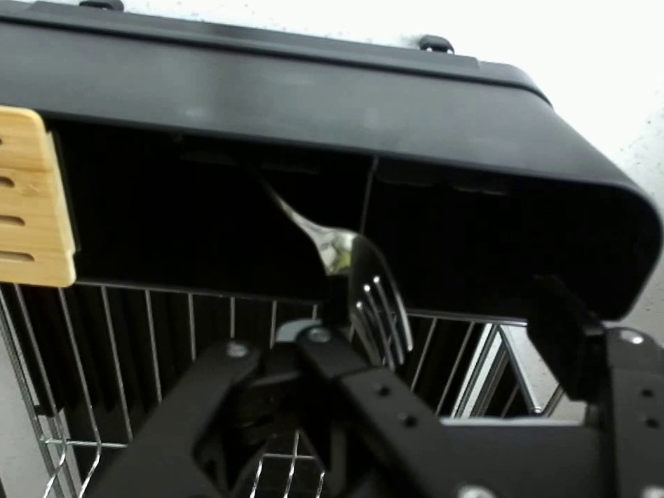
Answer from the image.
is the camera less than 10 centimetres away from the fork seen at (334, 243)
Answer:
No
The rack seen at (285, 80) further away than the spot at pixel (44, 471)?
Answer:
No
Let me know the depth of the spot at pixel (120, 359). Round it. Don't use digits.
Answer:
Thirty-five centimetres
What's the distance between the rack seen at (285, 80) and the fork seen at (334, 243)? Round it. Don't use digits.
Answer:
Seven centimetres
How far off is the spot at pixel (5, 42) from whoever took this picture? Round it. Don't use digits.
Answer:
Twenty centimetres
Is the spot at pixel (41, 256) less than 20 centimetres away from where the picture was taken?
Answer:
Yes
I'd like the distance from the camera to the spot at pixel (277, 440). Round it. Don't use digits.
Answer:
Forty centimetres
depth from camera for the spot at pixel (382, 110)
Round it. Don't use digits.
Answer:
Eighteen centimetres
